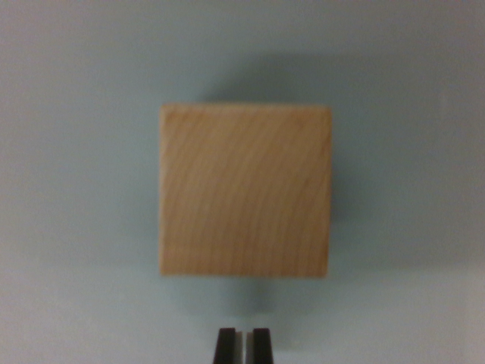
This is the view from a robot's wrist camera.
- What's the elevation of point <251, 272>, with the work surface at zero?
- 4.3 centimetres.
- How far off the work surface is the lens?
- 16.0 centimetres.
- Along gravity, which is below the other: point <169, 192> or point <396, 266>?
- Point <396, 266>.
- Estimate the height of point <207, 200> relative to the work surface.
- 4.3 centimetres.
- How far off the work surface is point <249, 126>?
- 4.3 centimetres.
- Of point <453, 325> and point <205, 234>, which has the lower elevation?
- Point <453, 325>.
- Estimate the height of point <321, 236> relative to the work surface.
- 4.4 centimetres.
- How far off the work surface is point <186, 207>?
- 4.3 centimetres.
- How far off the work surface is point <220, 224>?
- 4.4 centimetres.
